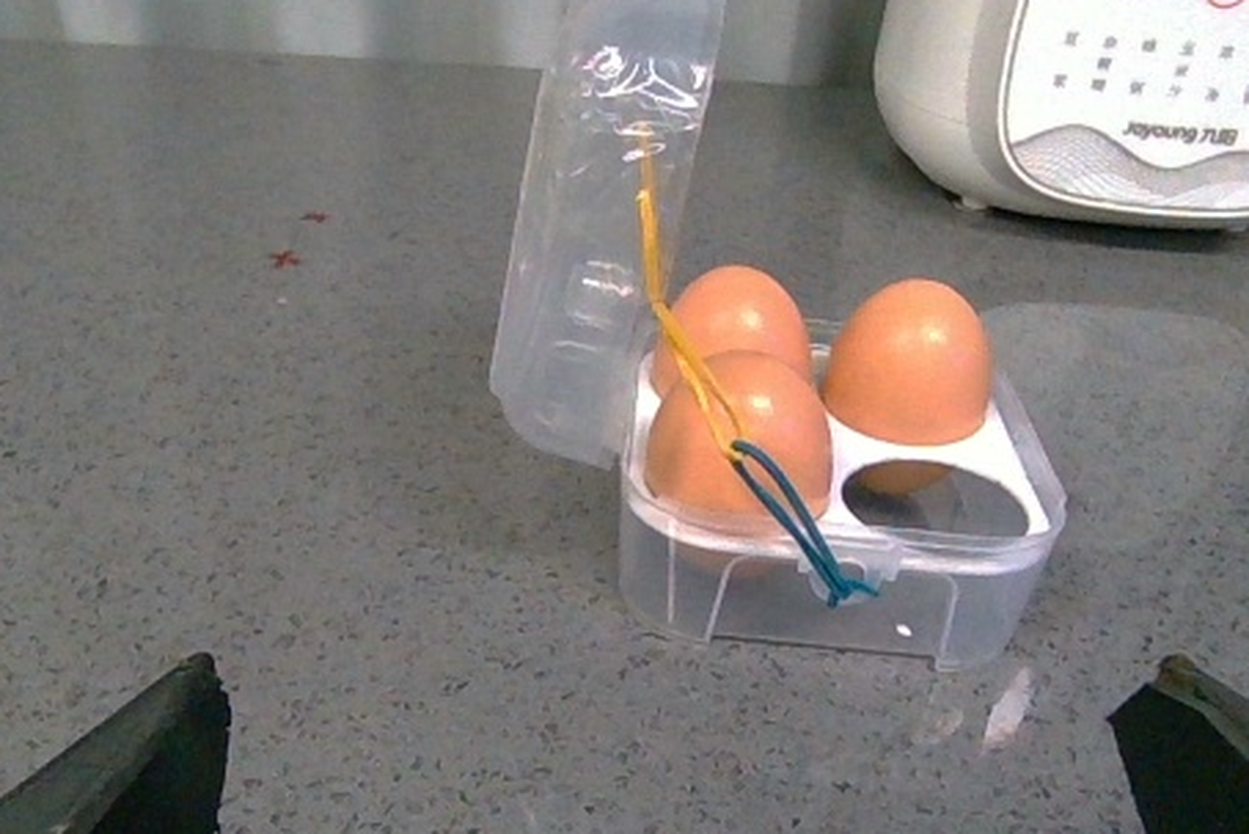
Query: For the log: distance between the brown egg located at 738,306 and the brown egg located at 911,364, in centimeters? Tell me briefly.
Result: ~4.4 cm
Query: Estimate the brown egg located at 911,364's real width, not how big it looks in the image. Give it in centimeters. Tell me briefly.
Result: The brown egg located at 911,364: about 4.0 cm.
